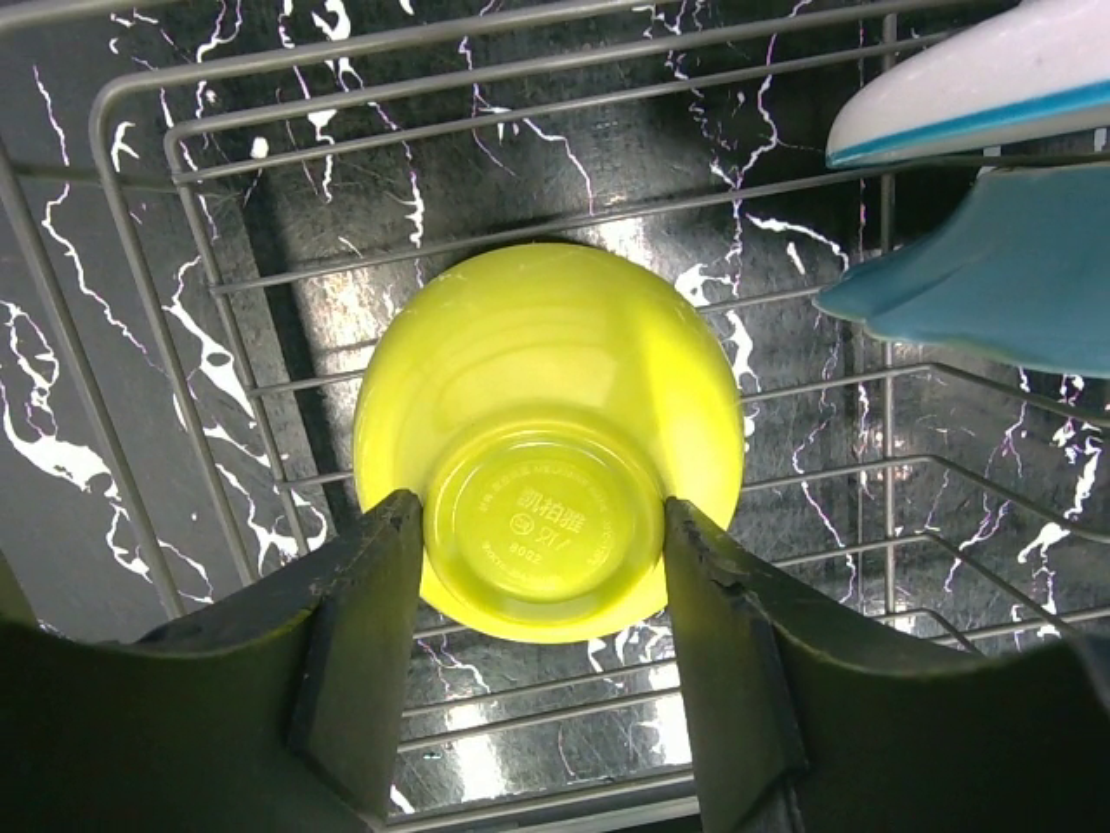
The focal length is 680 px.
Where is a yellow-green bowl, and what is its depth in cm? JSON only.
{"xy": [548, 391], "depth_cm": 14.0}
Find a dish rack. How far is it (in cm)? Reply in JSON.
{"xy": [923, 481], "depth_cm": 24.7}
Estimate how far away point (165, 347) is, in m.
0.18
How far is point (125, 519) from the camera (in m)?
0.23
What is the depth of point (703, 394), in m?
0.16
